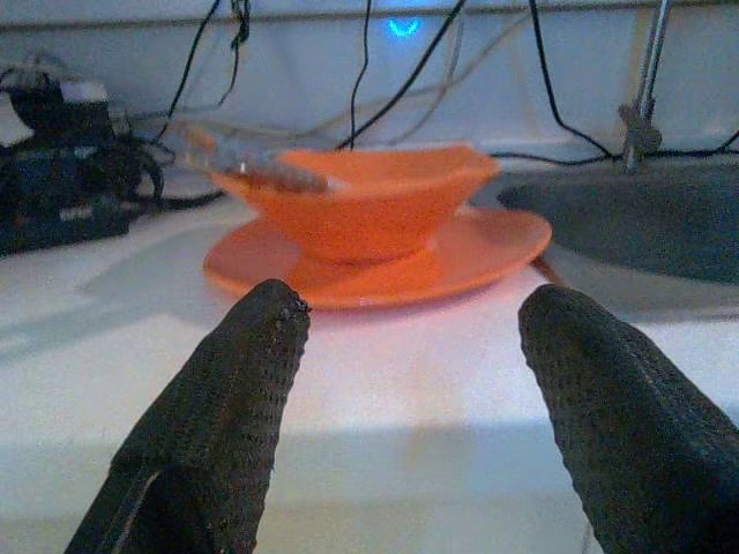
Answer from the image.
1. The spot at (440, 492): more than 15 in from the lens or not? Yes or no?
no
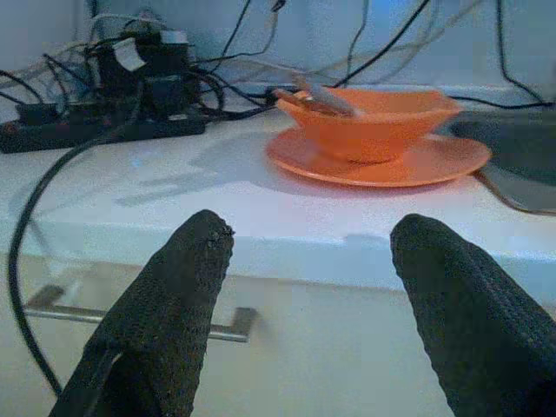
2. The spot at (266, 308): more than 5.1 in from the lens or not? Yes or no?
yes
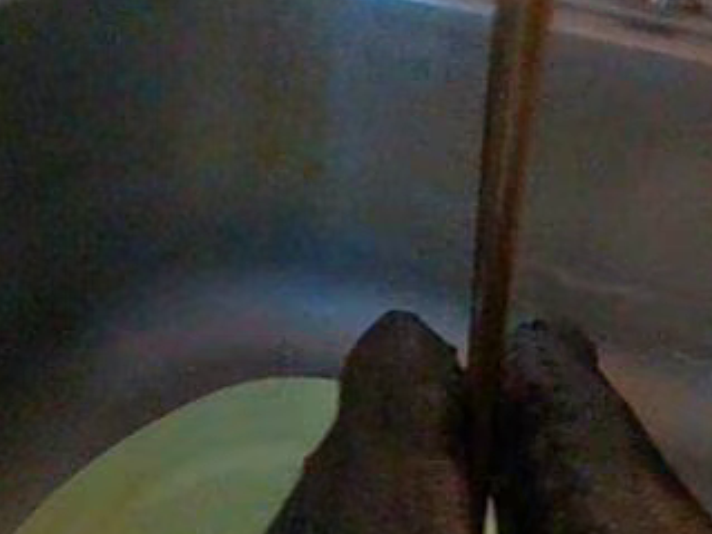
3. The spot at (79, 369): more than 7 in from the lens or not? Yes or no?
yes
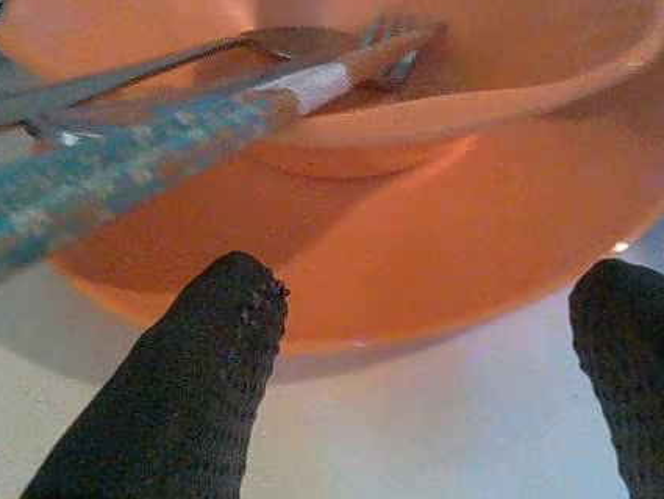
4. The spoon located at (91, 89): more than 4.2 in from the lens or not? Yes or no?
yes
